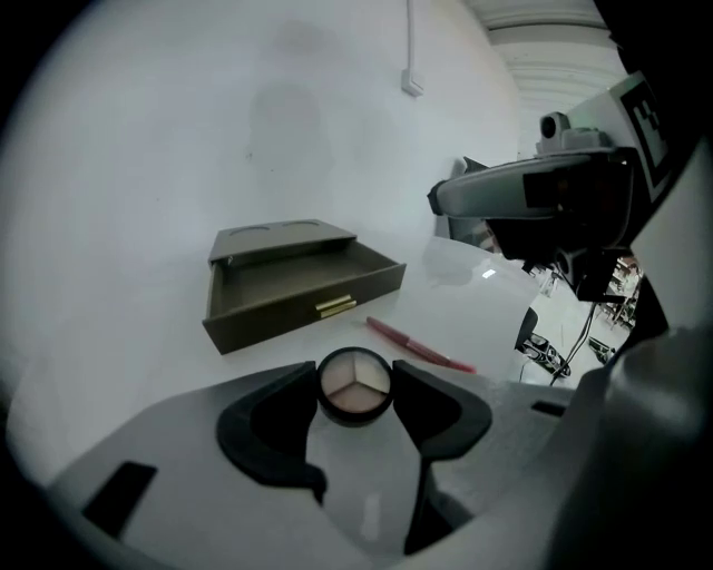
(1) In the actual world, the point at (445, 352) is how far from the round black three-shade eyeshadow compact at (354, 385) (centimeters)? No need to be exact.
Solution: 11 centimeters.
(2) In the actual world, the point at (368, 144) is how far from the point at (272, 241) (centimeters)? No need to be exact.
Solution: 46 centimeters.
(3) In the actual world, the point at (386, 149) is how far from the point at (313, 168) (centimeters)? No need to be exact.
Solution: 27 centimeters.
(4) In the actual world, the point at (485, 193) is how far from the point at (363, 390) (centimeters)? No need to be exact.
Solution: 13 centimeters.
(5) Does the point at (363, 390) appear deeper in the image than the point at (272, 241)?
Solution: No.
(6) Camera-to-point at (445, 352) range (centimeters)? No need to be exact.
Solution: 15 centimeters.
(7) Along the viewing direction, how far away is the round black three-shade eyeshadow compact at (354, 385) (centimeters)? No need to be exact.
Solution: 8 centimeters.
